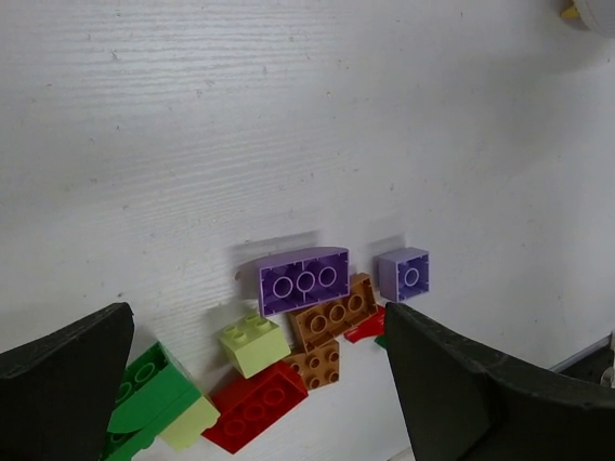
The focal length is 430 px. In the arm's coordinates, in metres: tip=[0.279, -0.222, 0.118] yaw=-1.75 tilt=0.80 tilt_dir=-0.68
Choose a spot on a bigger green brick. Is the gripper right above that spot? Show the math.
Bigger green brick: at (154, 386)
Going straight down, the gripper lands at: (178, 259)
Gap right in the picture ≈ -0.022 m
Gap up in the picture ≈ -0.061 m
Picture right, in the arm's axes = (cos(yaw), sin(yaw)) = (cos(-1.75), sin(-1.75)) = (-0.178, -0.984)
Picture up, in the arm's axes = (-sin(yaw), cos(yaw)) = (0.984, -0.178)
Move = gap right × picture right + gap up × picture up = -0.022 × (-0.178, -0.984) + (-0.061) × (0.984, -0.178) = (-0.056, 0.033) m
Goal = tip + move = (0.279, -0.222) + (-0.056, 0.033) = (0.223, -0.189) m
Distance to move = √((-0.056)² + 0.033²) = 0.065 m
Lined up (within 0.02 m)? 0.065 ≥ 0.02, so no
